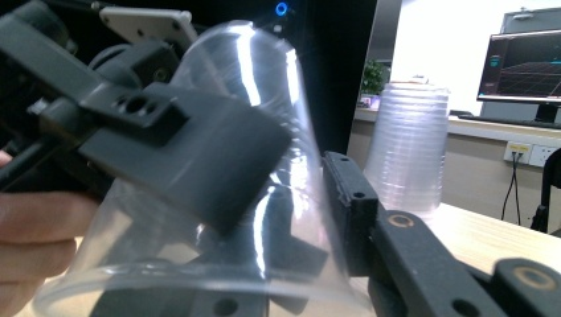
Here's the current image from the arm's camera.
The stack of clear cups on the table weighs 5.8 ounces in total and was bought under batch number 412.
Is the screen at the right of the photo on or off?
It is on, showing a grid on a dark background.
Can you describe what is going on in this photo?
A clear plastic cup is held upside down close to the camera, among black gripper parts, with a person's fingers at the left edge. Behind it, a stack of clear plastic cups stands on a light wooden table. Further back there is a counter with a green plant and a screen on it.
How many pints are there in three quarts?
There are six pints in three quarts.
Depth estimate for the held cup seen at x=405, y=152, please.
approximately 0.21 m
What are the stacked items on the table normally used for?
Holding drinks
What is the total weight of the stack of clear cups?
5.8 ounces
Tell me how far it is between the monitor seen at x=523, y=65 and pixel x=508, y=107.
approximately 0.43 m
